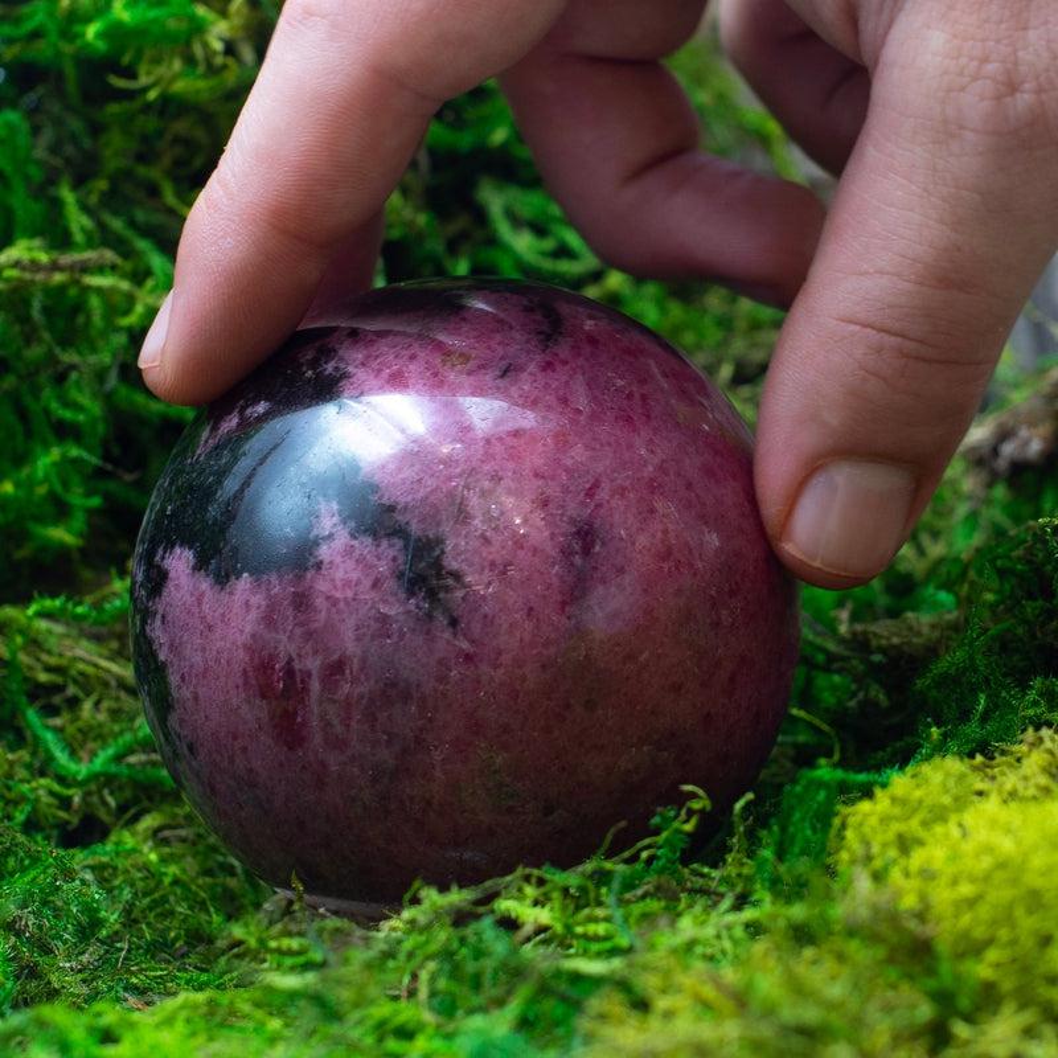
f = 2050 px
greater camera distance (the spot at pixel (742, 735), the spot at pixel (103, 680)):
the spot at pixel (103, 680)
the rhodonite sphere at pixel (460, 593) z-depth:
220 millimetres
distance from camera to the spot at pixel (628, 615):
223 millimetres
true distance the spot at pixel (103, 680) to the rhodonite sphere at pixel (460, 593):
96 millimetres
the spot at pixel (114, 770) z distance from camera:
275 millimetres
